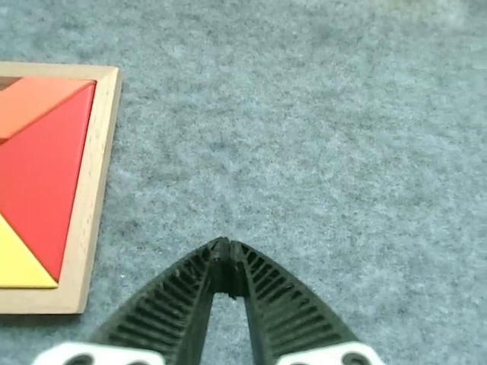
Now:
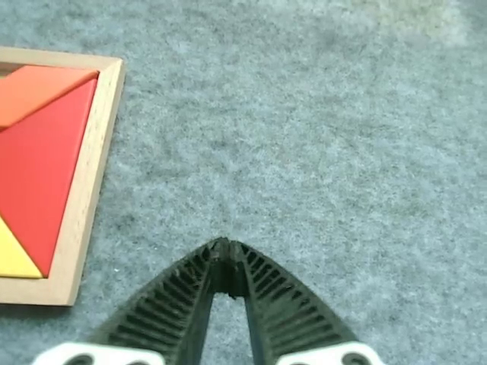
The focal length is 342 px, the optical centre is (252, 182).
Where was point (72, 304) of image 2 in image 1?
[82, 312]
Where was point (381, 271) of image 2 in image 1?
[388, 264]
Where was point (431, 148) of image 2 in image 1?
[433, 137]
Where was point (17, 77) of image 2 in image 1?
[16, 92]
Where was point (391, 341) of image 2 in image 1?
[401, 333]
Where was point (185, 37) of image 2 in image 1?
[179, 41]
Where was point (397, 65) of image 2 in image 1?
[394, 55]
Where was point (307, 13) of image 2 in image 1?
[301, 8]
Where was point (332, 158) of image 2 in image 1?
[332, 153]
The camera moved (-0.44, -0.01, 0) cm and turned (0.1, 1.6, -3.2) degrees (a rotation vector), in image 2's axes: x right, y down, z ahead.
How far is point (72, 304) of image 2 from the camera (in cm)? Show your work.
Match in image 1: (82, 312)
Lens distortion: small
Without the rotation = (82, 312) rotated by (-0.1, -1.6, 3.2) degrees = (63, 304)
Parallax in x = 63 - 72 = -9 px, too small to triangulate
Depth by eye ~ 13.9 cm
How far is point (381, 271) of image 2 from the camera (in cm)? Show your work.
Match in image 1: (388, 264)
Lens distortion: small
Without the rotation = (388, 264) rotated by (-0.1, -1.6, 3.2) degrees = (372, 271)
Parallax in x = 372 - 381 = -9 px, too small to triangulate
Depth by eye ~ 16.5 cm
